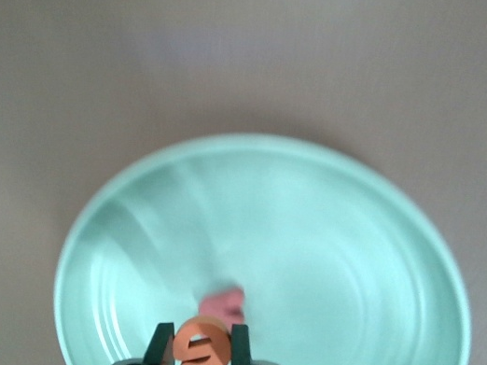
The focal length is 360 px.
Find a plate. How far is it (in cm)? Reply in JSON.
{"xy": [347, 273], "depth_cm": 17.7}
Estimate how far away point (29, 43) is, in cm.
17.4
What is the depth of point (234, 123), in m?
0.170
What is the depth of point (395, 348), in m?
0.182
